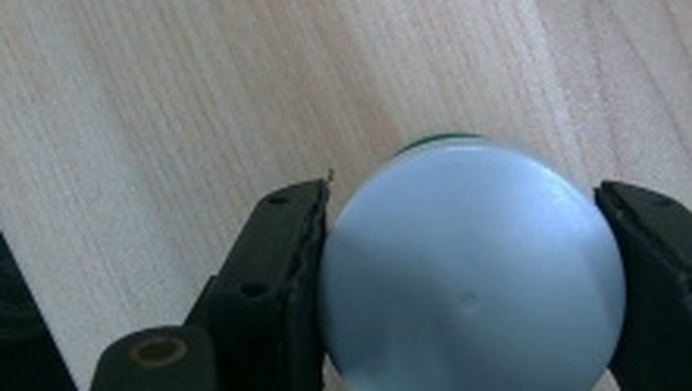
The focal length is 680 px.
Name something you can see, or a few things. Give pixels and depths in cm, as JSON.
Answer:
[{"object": "round white cap", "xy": [468, 289], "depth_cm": 8.0}]

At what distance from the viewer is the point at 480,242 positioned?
0.08 metres

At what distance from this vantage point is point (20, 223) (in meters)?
0.15

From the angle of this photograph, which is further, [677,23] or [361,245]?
[677,23]

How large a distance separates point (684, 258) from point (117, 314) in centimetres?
11.7

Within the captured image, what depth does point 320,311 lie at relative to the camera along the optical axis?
0.09 m

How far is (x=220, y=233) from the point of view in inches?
5.72

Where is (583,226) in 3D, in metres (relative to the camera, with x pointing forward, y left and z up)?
(0.081, -0.029, -0.004)

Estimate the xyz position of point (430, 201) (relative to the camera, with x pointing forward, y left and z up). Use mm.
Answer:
(81, -10, -1)

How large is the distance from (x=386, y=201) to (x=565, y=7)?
7.2 centimetres

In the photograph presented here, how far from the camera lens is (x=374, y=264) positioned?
82 mm

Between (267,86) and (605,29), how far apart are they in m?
0.07

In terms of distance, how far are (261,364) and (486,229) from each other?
1.17 inches

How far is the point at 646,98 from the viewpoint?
0.429ft

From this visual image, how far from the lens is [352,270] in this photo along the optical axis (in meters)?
0.08

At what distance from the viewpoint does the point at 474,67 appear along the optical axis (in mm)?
135

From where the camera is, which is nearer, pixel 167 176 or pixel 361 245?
pixel 361 245
